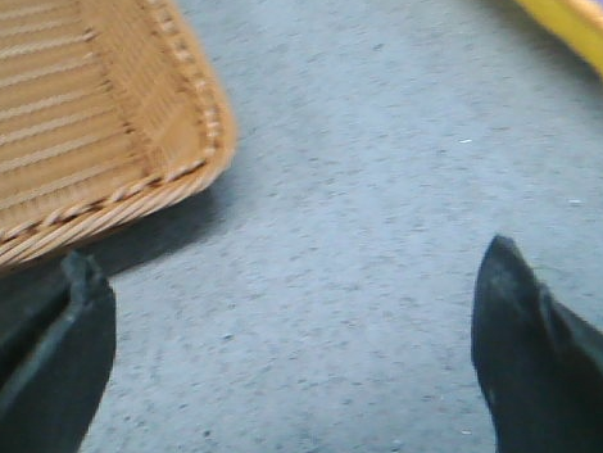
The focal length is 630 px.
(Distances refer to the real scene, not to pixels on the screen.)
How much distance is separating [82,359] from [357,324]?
0.217 meters

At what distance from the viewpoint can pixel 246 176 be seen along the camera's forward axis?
1.136 feet

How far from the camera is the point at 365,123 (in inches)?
14.62

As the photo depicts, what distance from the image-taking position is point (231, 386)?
0.932 ft

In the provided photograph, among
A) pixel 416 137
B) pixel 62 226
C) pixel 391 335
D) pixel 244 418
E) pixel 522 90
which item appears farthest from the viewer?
pixel 522 90

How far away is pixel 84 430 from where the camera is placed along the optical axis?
100 mm

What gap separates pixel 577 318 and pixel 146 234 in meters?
0.263

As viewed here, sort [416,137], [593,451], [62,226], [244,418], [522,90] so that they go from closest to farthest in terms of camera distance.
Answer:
1. [593,451]
2. [62,226]
3. [244,418]
4. [416,137]
5. [522,90]

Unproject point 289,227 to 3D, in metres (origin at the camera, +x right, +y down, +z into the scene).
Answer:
(-0.006, 0.001, 0.329)

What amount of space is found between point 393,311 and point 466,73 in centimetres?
17.7

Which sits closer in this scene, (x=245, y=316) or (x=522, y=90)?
(x=245, y=316)

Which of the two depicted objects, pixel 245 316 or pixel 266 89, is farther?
pixel 266 89

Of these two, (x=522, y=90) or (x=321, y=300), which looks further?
(x=522, y=90)

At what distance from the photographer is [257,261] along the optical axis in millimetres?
318

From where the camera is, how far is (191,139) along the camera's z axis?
0.947 feet

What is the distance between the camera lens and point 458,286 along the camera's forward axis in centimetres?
31.5

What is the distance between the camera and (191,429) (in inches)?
10.78

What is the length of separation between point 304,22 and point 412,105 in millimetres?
100

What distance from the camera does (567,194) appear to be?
0.348m

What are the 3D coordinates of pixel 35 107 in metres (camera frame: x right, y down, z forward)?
(-0.147, -0.066, 0.348)

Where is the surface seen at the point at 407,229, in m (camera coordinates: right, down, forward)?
(0.056, 0.001, 0.332)

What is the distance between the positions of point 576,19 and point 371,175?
144 millimetres

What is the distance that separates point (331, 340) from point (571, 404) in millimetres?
218
